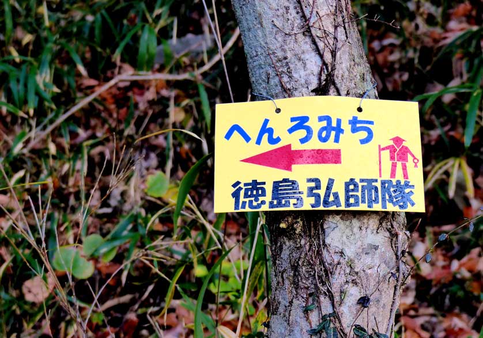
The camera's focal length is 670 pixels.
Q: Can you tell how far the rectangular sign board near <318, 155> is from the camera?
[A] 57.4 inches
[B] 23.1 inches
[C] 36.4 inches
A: [C]
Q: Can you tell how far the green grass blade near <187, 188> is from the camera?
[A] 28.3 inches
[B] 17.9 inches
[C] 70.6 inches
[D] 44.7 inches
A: [D]
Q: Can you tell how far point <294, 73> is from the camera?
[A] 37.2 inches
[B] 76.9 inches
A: [A]
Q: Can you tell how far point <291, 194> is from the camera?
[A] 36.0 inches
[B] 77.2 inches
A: [A]
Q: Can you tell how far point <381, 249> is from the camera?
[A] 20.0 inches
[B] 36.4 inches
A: [B]
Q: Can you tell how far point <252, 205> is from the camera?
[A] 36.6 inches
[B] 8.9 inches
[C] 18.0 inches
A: [A]
